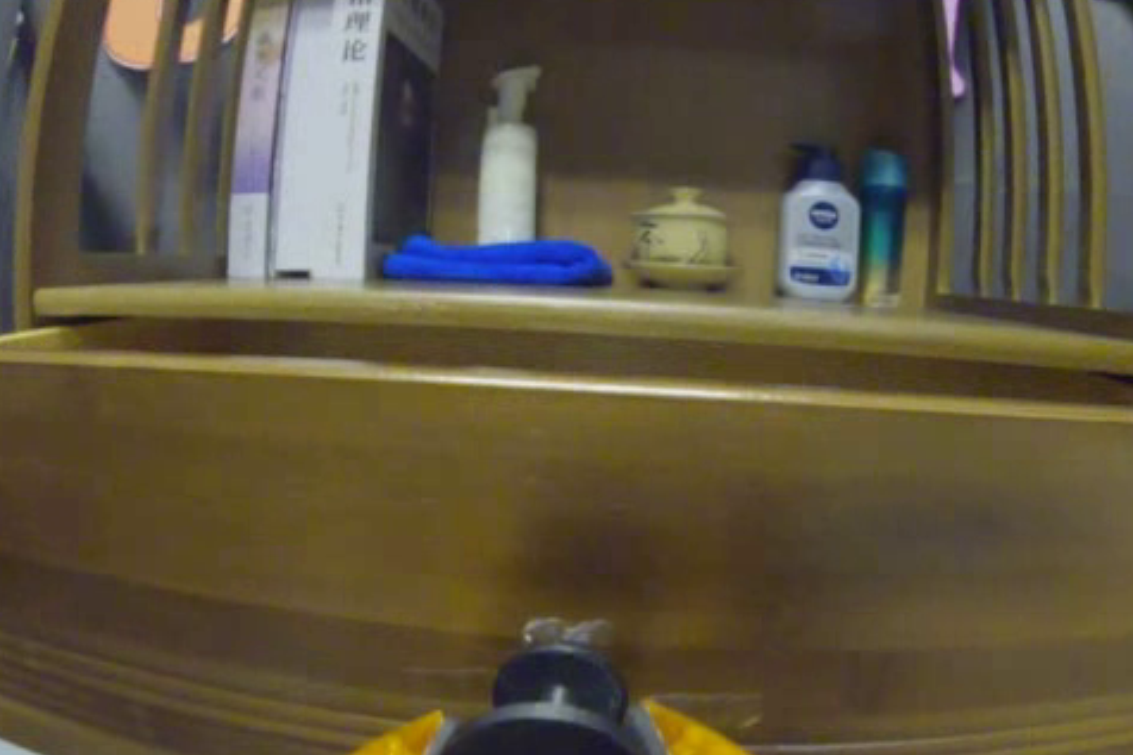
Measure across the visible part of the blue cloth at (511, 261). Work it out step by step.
True size ≈ 14.0 cm
Opposite edges: (387, 258), (608, 265)
Apparent size = sqrt((608 - 387)^2 + (265 - 258)^2) = 221 px
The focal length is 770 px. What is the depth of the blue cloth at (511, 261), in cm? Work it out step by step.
Depth = focal length * true size / apparent size = 770 * 14.0 / 221 = 48.8 cm
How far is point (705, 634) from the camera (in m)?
0.142
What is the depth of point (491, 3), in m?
0.563
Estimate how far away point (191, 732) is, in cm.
15.7
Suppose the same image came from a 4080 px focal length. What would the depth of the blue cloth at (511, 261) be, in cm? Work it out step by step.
Depth = focal length * true size / apparent size = 4080 * 14.0 / 221 = 258.5 cm
